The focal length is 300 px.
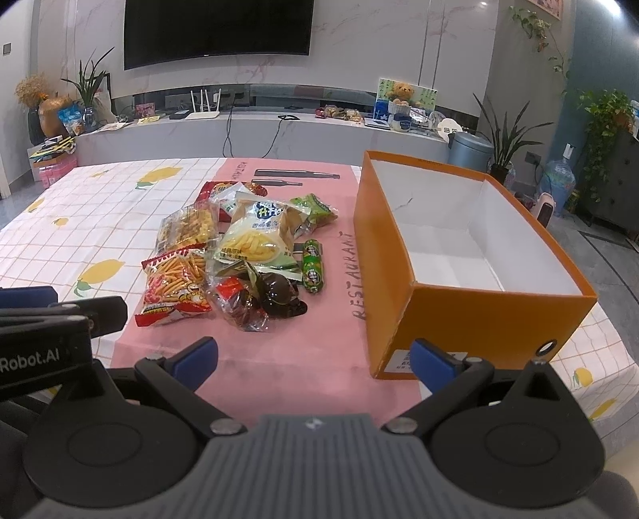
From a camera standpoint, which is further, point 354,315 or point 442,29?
point 442,29

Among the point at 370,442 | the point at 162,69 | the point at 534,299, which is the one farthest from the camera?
the point at 162,69

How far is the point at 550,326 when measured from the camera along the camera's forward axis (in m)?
0.207

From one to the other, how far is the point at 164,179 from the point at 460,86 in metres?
1.837

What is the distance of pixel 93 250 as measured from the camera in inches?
13.82

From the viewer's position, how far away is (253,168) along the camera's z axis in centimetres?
60.0

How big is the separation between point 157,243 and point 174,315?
12.6 centimetres

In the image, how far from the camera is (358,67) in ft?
4.793

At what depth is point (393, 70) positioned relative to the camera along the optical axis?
1.462 metres

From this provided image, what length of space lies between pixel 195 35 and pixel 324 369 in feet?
6.080

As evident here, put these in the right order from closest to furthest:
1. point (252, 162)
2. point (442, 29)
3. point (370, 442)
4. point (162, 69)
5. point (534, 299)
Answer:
point (370, 442) < point (534, 299) < point (252, 162) < point (442, 29) < point (162, 69)

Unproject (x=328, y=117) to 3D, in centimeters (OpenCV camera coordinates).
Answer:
(7.8, -86.9, 157.3)

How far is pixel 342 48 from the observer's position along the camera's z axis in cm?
138.2

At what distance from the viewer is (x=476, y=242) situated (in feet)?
1.438

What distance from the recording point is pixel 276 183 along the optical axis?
545 millimetres

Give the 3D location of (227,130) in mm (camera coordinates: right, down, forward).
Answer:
(-485, -758, 1472)

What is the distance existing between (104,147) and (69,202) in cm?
143.9

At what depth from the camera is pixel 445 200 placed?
0.435 metres

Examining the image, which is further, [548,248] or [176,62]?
[176,62]

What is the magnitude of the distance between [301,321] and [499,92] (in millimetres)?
2104

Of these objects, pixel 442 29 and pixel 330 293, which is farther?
pixel 442 29

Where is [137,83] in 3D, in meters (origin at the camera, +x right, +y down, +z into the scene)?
(-1.177, -1.226, 1.436)

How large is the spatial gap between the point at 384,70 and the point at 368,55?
0.451 ft
